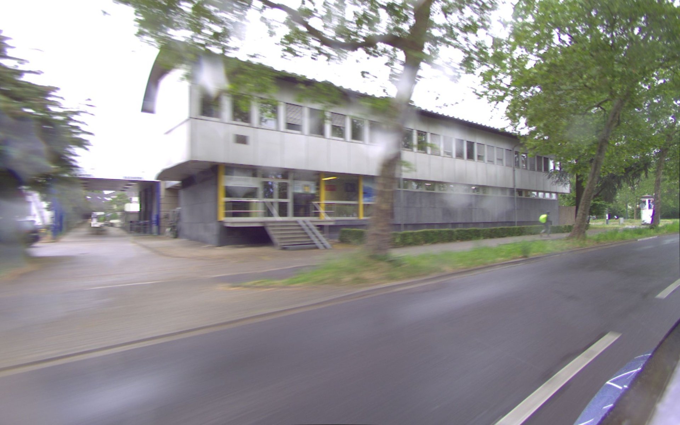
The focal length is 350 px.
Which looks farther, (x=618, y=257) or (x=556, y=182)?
(x=556, y=182)

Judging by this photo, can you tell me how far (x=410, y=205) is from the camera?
25.0 m

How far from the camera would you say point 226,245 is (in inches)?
675

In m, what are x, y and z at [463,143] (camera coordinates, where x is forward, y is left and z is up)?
(28.16, -10.29, 4.96)

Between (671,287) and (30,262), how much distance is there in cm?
1752

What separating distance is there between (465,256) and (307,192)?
37.8ft

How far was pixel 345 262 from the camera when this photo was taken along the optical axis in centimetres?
837

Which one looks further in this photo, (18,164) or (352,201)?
(352,201)

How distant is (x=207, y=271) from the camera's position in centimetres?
976

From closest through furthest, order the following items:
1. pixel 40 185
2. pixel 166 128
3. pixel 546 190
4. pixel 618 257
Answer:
1. pixel 618 257
2. pixel 40 185
3. pixel 166 128
4. pixel 546 190

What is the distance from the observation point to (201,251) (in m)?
15.1

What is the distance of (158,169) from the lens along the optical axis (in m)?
19.6

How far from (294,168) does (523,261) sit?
1238cm

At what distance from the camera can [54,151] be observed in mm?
13259

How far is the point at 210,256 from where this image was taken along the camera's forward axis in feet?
42.7

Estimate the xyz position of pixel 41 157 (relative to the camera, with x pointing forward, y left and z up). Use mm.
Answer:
(13390, 11201, 1854)

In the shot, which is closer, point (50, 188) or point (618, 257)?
point (618, 257)

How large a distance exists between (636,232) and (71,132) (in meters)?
29.3

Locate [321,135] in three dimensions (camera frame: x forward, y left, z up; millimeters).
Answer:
(20223, 808, 4031)

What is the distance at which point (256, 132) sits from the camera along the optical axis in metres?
17.9

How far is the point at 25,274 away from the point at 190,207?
12.1 meters

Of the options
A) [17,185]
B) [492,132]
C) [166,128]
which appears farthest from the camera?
[492,132]

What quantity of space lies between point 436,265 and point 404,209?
52.6ft
